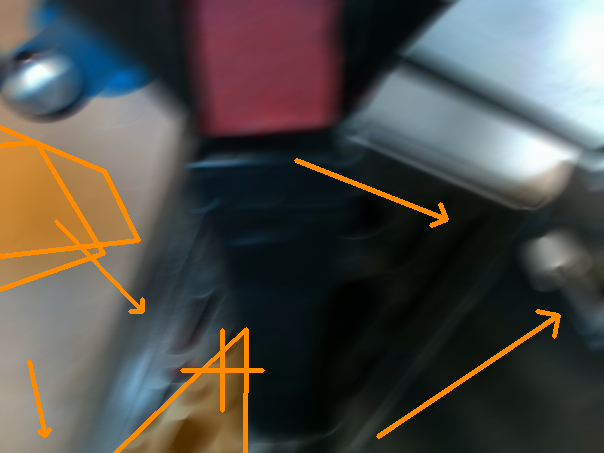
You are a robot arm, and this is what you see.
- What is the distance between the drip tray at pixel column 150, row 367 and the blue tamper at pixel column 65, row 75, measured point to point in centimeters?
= 14.3
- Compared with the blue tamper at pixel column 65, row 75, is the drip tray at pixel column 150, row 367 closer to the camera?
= no
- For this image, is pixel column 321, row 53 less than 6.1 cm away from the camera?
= no
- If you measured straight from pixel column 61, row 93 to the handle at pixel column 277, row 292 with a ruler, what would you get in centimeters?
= 11.3
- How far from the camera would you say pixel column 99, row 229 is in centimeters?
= 29.1
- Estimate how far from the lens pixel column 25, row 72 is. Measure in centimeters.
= 17.6
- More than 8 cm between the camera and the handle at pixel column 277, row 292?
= yes
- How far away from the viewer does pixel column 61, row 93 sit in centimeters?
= 18.0
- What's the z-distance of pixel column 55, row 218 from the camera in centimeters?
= 28.8
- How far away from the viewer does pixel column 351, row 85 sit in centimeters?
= 9.6
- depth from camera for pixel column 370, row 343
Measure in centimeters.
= 25.4
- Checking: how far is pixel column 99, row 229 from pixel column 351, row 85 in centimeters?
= 22.5
